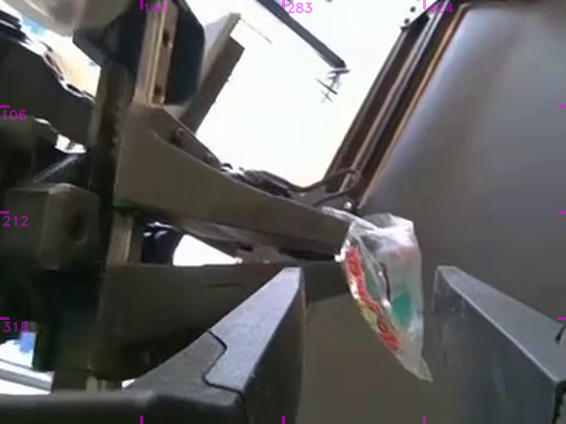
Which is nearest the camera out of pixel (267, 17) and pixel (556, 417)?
pixel (556, 417)
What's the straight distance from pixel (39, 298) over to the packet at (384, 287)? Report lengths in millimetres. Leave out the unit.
90
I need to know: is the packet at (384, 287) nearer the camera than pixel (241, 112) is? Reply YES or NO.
YES
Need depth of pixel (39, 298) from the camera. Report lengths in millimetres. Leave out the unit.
137
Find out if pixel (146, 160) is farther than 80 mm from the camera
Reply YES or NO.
YES
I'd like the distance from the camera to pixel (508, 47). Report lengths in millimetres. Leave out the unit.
523
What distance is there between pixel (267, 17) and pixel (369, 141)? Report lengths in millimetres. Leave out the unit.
2248
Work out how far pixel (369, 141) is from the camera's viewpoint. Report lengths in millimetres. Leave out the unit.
626
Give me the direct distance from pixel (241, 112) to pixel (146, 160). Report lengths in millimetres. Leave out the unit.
2691
